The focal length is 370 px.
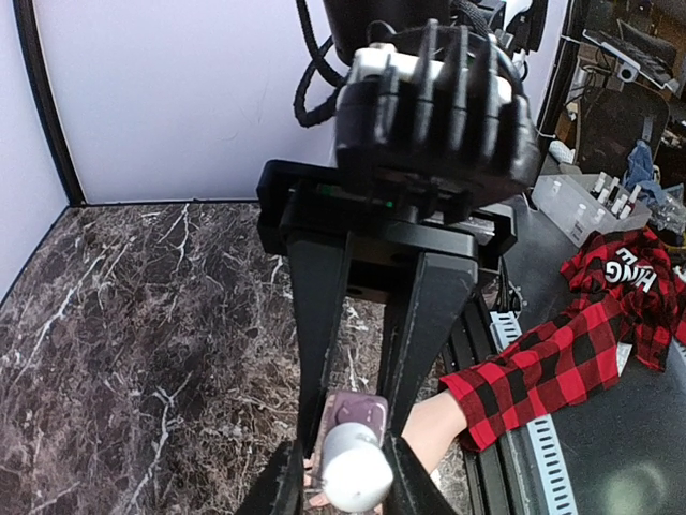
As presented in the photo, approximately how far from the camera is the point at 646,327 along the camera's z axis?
17.91 inches

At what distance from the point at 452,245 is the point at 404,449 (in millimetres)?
68

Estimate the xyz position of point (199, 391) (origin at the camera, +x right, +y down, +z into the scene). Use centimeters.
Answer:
(-15.7, 15.4, 39.2)

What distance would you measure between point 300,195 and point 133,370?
39.8 centimetres

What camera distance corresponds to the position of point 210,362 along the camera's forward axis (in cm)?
42.2

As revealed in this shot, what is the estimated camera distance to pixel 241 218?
0.63 m

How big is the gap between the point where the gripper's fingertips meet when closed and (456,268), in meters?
0.07

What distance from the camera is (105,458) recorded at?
0.31 m

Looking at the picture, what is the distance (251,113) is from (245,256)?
0.880 ft

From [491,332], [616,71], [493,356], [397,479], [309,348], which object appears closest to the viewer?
[397,479]

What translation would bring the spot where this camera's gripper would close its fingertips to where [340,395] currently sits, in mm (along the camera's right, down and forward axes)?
(-1, -11, 19)

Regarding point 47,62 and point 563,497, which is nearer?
point 563,497

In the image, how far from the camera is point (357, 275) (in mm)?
152

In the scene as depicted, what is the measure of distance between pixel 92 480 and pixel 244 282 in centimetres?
33.8

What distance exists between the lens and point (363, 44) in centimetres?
13.7

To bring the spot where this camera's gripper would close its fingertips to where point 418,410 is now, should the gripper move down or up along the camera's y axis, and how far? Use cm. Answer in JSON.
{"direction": "down", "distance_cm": 10.3}

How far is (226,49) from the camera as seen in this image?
21.22 inches

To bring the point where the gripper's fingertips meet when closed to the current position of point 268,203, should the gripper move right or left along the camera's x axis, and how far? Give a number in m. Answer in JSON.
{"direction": "left", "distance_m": 0.027}

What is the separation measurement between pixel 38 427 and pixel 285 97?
0.64 meters

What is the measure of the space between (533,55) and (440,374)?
575mm

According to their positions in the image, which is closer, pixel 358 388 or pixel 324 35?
pixel 358 388

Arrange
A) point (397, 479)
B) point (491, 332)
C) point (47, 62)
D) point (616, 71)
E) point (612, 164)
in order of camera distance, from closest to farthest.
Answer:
point (397, 479) < point (491, 332) < point (47, 62) < point (616, 71) < point (612, 164)

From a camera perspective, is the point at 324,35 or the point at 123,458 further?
the point at 324,35

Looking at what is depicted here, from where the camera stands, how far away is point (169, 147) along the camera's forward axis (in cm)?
66.0

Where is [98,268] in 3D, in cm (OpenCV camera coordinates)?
(-39.1, 1.6, 52.4)

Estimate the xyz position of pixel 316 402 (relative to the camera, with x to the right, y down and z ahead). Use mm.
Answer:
(-6, 47, 115)

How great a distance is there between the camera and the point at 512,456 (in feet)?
1.11
